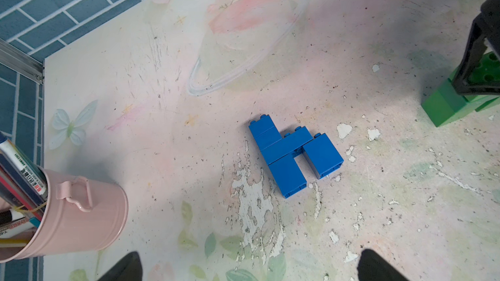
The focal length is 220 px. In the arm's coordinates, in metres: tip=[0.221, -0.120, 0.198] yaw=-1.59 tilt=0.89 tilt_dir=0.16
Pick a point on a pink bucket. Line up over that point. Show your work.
Pink bucket: at (83, 224)
Going straight down, the gripper lands at: (283, 236)
Error right in the picture ~ -0.234 m
Error up in the picture ~ 0.014 m
Picture right, in the arm's axes = (cos(yaw), sin(yaw)) = (cos(-1.59), sin(-1.59)) = (-0.019, -1.000)
Picture up, in the arm's axes = (-sin(yaw), cos(yaw)) = (1.000, -0.019)
Move = error right * picture right + error up * picture up = -0.234 * (-0.019, -1.000) + 0.014 * (1.000, -0.019) = (0.018, 0.234) m
Target = tip + move = (0.221, -0.120) + (0.018, 0.234) = (0.239, 0.114) m
Length of the move = sqrt(0.018**2 + 0.234**2) = 0.235 m
Lined up to begin with (within 0.02 m)? 0.235 >= 0.02, so no
